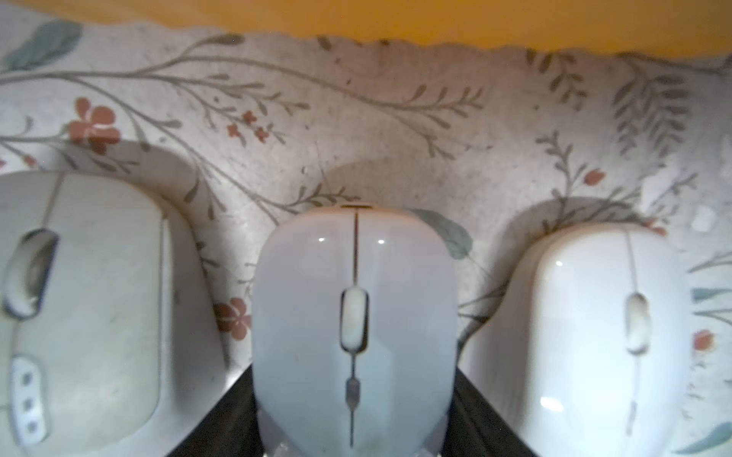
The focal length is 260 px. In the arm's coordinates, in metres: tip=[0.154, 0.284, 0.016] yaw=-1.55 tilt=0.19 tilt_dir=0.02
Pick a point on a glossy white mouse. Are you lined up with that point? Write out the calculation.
Glossy white mouse: pixel (364, 410)
Spot straight below the gripper: (356, 370)
Error right in the image ≈ 0.002 m
Error up in the image ≈ 0.010 m (measured parallel to the ground, though from here the point appears below the landing spot)
Image right, in the arm's axes = (cos(yaw), sin(yaw)) = (cos(-1.55), sin(-1.55)) = (0.021, -1.000)
Image up, in the arm's axes = (-sin(yaw), cos(yaw)) = (1.000, 0.021)
Move = error right · image right + error up · image up = 0.002 · (0.021, -1.000) + 0.010 · (1.000, 0.021) = (0.010, -0.002) m
New position = tip + move = (0.154, 0.284) + (0.010, -0.002) = (0.164, 0.282) m
Length of the move = √(0.010² + (-0.002)²) = 0.010 m
Lined up (within 0.02 m)? 0.010 < 0.02, so yes
